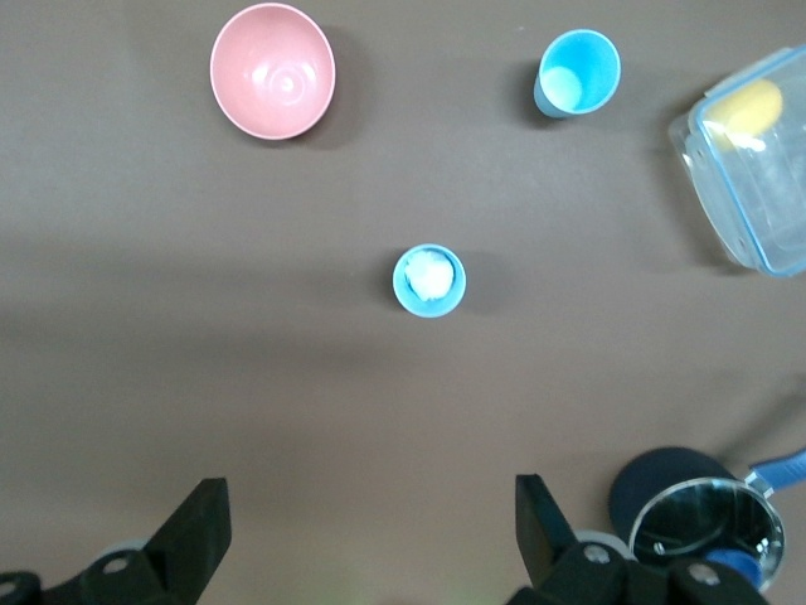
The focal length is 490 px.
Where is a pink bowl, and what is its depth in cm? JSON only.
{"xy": [272, 66], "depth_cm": 54.9}
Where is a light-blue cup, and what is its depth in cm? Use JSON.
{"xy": [581, 66], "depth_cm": 52.2}
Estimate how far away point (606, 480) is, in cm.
63.3
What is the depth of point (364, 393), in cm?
62.9
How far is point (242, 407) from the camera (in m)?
0.644
